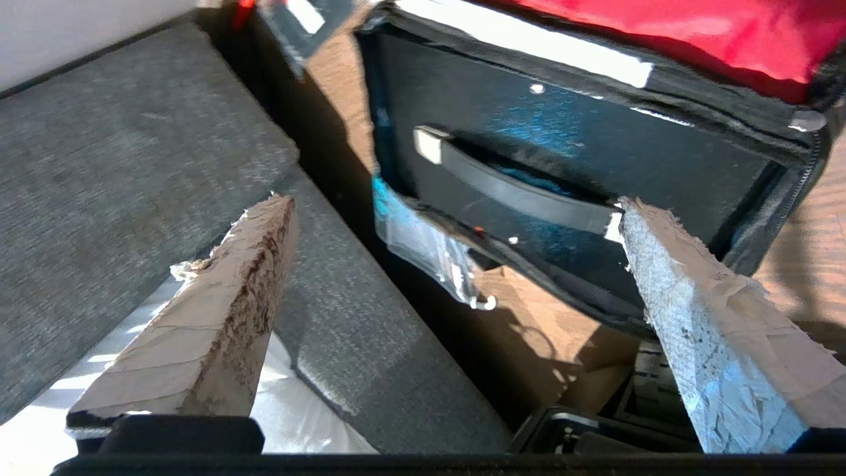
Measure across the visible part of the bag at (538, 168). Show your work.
Real size ≈ 32.1 cm
Endpoints: (379, 165), (819, 175)
Size in pixels = √((819 - 379)² + (175 - 165)²) = 440 px
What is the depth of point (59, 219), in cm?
47.2
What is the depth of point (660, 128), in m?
0.232
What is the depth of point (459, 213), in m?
0.407
